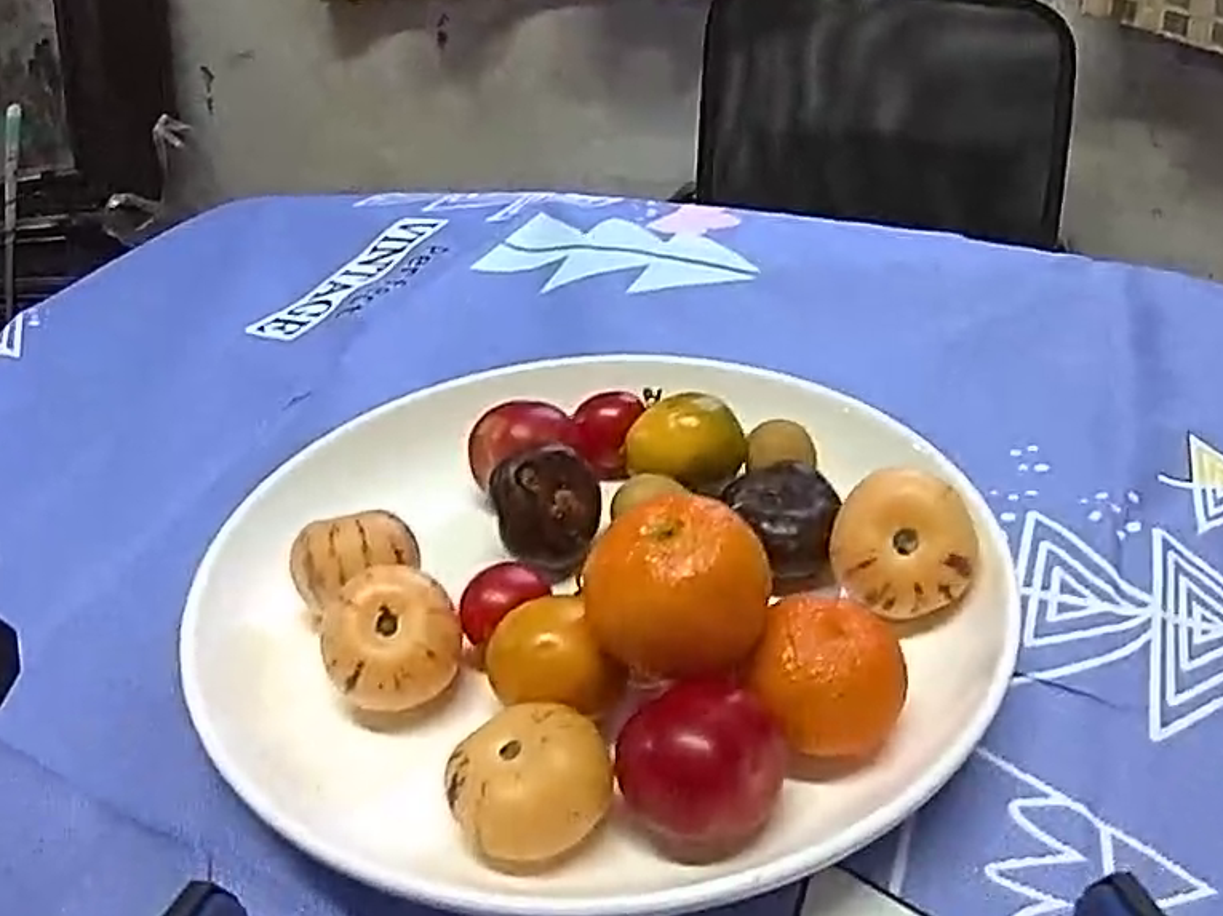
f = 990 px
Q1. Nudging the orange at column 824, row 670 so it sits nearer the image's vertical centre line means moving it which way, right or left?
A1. left

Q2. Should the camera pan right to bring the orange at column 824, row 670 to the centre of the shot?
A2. yes

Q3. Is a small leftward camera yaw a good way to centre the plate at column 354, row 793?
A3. yes

